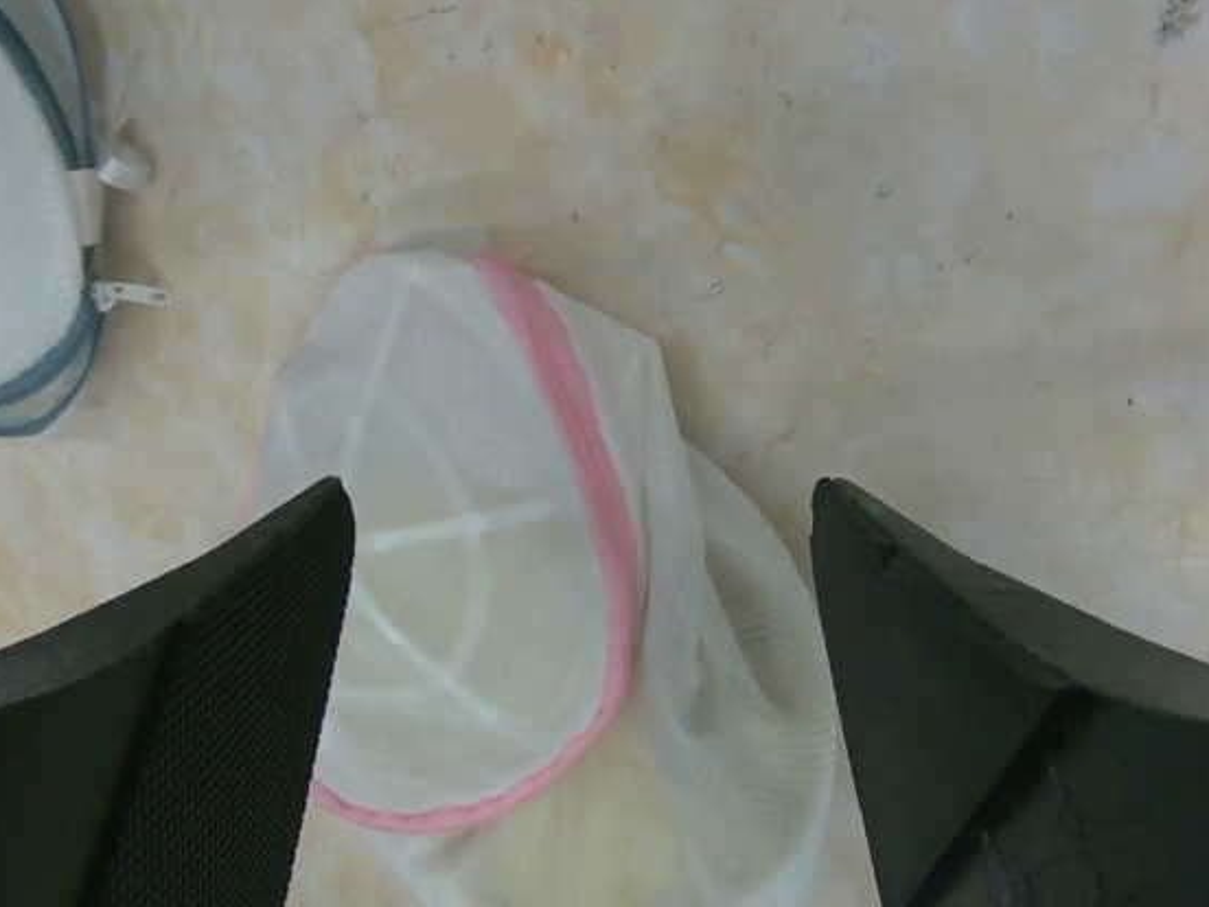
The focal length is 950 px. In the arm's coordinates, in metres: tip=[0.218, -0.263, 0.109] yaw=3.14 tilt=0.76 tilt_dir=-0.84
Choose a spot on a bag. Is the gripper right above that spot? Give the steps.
Bag: at (482, 537)
Going straight down, the gripper lands at: (792, 356)
Offset right in the image ≈ -0.054 m
Offset up in the image ≈ -0.040 m
Image right, in the arm's axes = (cos(yaw), sin(yaw)) = (cos(3.14), sin(3.14)) = (-1.000, 0.002)
Image up, in the arm's axes = (-sin(yaw), cos(yaw)) = (-0.002, -1.000)
Move = offset right × image right + offset up × image up = -0.054 × (-1.000, 0.002) + (-0.040) × (-0.002, -1.000) = (0.054, 0.040) m
Goal = tip + move = (0.218, -0.263) + (0.054, 0.040) = (0.272, -0.223) m
Length of the move = √(0.054² + 0.040²) = 0.067 m
Lined up (within 0.02 m)? 0.067 ≥ 0.02, so no
